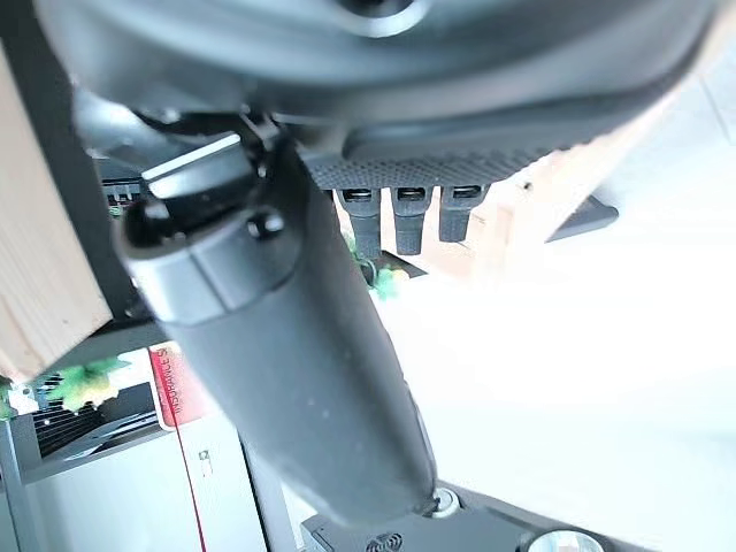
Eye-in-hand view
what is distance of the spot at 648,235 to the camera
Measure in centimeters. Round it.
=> 54 cm
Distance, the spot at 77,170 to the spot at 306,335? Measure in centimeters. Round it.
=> 14 cm
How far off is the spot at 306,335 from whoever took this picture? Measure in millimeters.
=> 64 mm
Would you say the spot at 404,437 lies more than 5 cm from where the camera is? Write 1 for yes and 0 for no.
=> 1
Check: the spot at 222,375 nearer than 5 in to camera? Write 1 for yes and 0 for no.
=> 1
